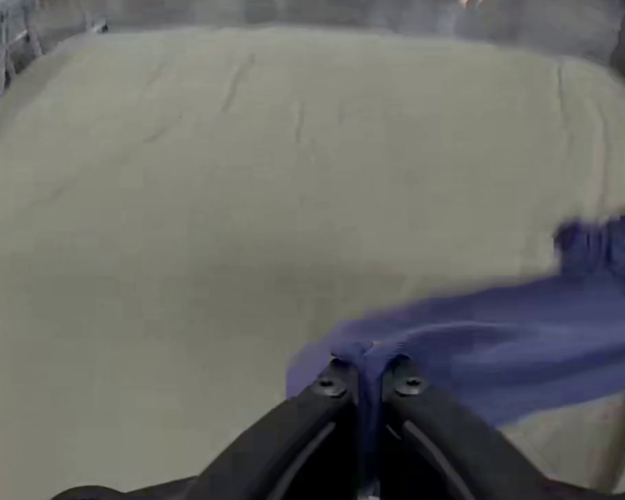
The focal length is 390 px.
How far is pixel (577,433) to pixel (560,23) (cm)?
443.0cm
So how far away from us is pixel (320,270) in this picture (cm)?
50.5cm
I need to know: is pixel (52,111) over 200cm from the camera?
no
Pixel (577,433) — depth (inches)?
13.9in
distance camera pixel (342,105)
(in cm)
75.9cm
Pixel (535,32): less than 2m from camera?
no
